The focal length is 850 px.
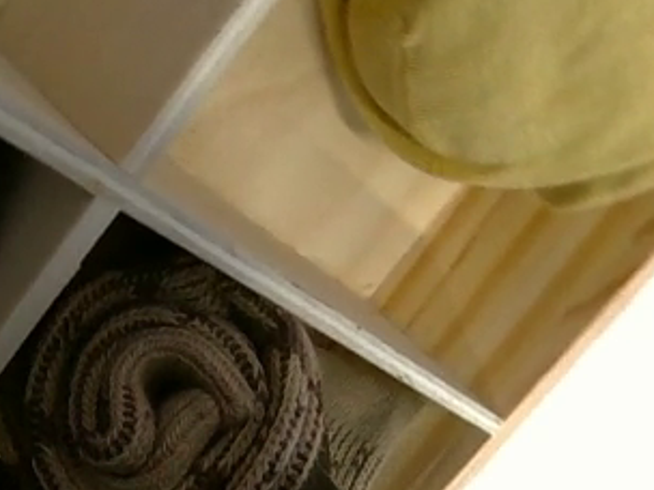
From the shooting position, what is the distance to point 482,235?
190 millimetres

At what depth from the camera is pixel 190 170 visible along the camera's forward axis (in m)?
0.150

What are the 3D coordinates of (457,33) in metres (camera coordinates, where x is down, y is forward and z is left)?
(-0.029, 0.126, -0.018)

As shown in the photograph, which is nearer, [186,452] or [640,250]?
[186,452]

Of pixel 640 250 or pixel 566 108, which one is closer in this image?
pixel 566 108

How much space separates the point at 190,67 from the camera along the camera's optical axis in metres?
0.089

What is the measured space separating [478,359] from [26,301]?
0.111 meters

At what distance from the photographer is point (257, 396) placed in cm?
11.6

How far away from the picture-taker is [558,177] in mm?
147

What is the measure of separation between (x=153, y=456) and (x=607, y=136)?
3.36 inches

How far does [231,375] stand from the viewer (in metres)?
0.115

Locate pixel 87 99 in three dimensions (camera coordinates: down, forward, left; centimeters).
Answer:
(-1.7, 9.7, 2.8)

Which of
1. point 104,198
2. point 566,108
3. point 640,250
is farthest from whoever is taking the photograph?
point 640,250

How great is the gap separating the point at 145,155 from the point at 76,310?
35 millimetres

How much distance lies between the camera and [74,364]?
0.113 meters

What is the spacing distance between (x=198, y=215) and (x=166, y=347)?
0.071 ft

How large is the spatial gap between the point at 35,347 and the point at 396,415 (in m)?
0.090

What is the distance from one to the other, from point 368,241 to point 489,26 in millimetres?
71

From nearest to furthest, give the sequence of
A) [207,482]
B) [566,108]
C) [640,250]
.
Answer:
[207,482]
[566,108]
[640,250]

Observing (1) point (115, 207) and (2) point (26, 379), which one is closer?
(1) point (115, 207)

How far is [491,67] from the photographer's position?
5.11 inches

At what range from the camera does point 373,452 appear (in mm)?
178

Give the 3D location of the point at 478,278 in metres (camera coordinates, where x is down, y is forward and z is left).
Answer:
(0.008, 0.186, -0.032)
